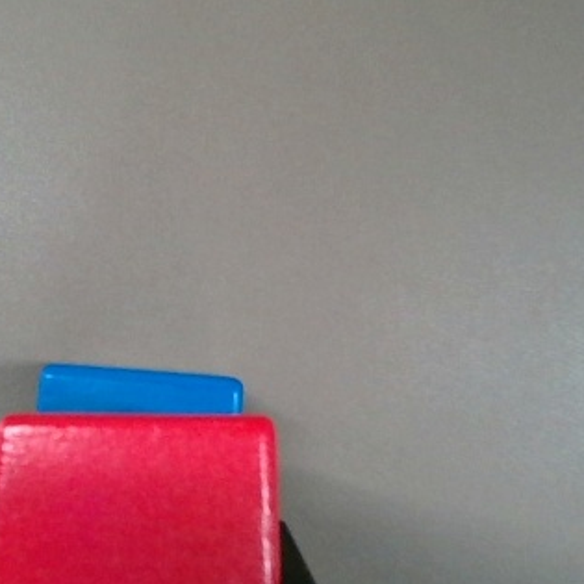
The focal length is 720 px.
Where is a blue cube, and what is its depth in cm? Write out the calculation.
Position in the image: (139, 390)
Edges: (38, 388), (244, 392)
Apparent span = sqrt((244 - 38)^2 + (392 - 388)^2) = 206 px
True span ≈ 5.0 cm
Distance = focal length * true span / apparent span = 720 * 5.0 / 206 = 17.5 cm
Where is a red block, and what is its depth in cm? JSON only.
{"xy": [132, 555], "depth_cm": 11.8}
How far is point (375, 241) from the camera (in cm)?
22.8
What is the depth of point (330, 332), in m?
0.225
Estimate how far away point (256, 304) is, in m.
0.223
